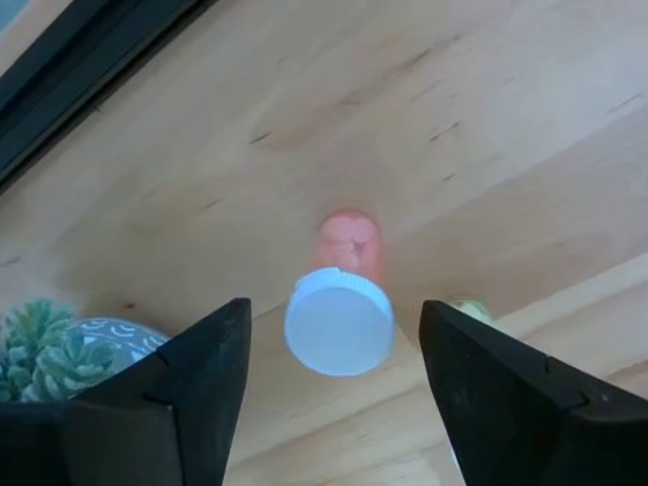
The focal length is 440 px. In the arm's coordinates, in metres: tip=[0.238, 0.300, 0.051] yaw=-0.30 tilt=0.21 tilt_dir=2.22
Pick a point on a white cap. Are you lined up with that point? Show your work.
White cap: pixel (340, 311)
Spot straight below the gripper: (338, 323)
Gap right in the picture ≈ 0.001 m
Gap up in the picture ≈ 0.007 m
Picture right, in the arm's axes = (cos(yaw), sin(yaw)) = (cos(-0.30), sin(-0.30)) = (0.955, -0.296)
Picture up, in the arm's axes = (-sin(yaw), cos(yaw)) = (0.296, 0.955)
Move = gap right × picture right + gap up × picture up = 0.001 × (0.955, -0.296) + 0.007 × (0.296, 0.955) = (0.003, 0.006) m
Goal = tip + move = (0.238, 0.300) + (0.003, 0.006) = (0.241, 0.306) m
Distance to move = √(0.003² + 0.006²) = 0.007 m
Lined up (within 0.02 m)? 0.007 < 0.02, so yes
